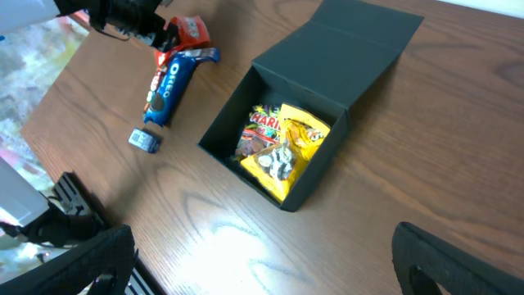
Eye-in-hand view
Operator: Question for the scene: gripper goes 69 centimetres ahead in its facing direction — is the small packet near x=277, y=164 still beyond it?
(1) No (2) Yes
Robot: 1
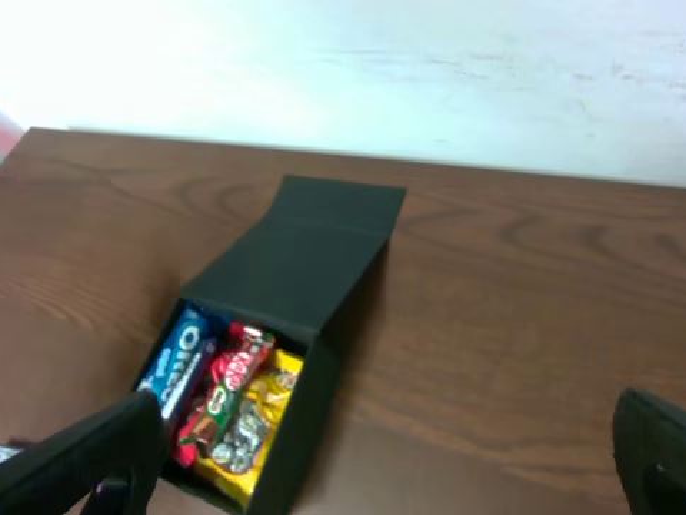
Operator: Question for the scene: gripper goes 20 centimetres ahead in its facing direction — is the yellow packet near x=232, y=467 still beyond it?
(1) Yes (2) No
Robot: 1
